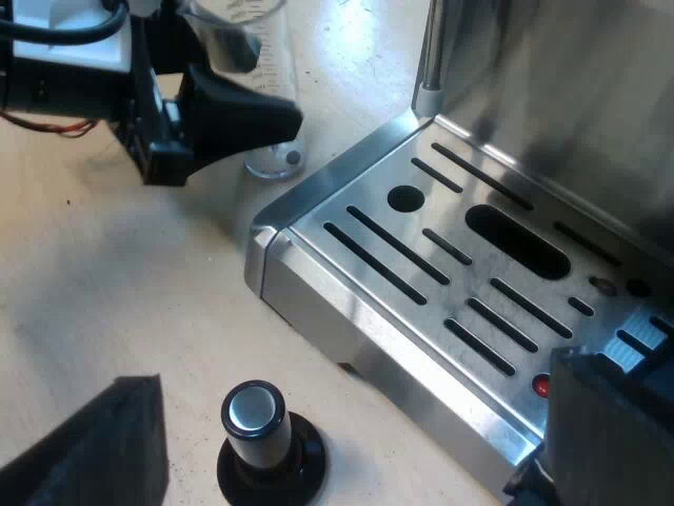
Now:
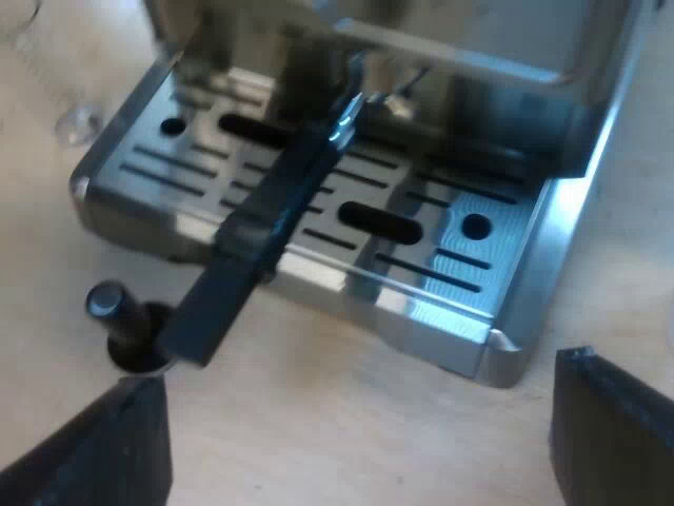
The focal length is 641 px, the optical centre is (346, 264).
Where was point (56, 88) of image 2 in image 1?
hidden
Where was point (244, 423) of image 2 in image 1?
out of view
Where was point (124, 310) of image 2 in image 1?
[267, 437]
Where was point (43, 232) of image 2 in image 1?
[194, 268]
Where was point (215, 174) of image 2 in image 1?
[444, 279]
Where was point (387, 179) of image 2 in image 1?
out of view
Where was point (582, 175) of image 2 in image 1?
out of view
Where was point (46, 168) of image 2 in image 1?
[225, 193]
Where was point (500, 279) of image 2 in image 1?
out of view
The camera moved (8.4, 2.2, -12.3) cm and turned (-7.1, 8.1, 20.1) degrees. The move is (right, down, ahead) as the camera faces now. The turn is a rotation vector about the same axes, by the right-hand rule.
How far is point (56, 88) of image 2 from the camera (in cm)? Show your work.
Same point in image 1: hidden, so can't triangulate
Estimated depth ≈ 55.9 cm
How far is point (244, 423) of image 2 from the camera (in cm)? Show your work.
Same point in image 1: out of view, so can't triangulate
Estimated depth ≈ 40.5 cm
